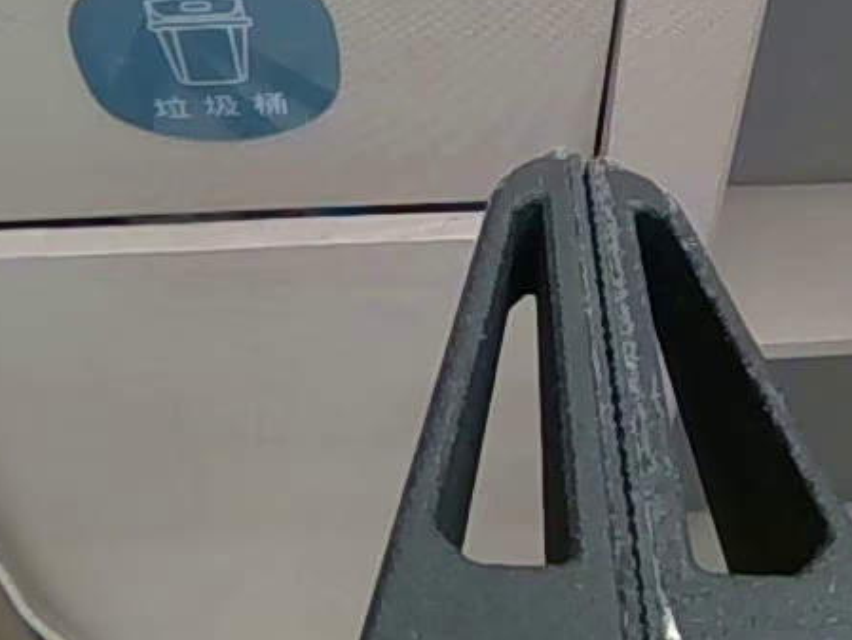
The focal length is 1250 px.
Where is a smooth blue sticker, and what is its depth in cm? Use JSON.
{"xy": [198, 33], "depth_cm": 46.4}
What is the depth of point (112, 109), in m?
0.495
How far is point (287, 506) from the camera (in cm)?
73.6
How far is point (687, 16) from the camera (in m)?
0.465
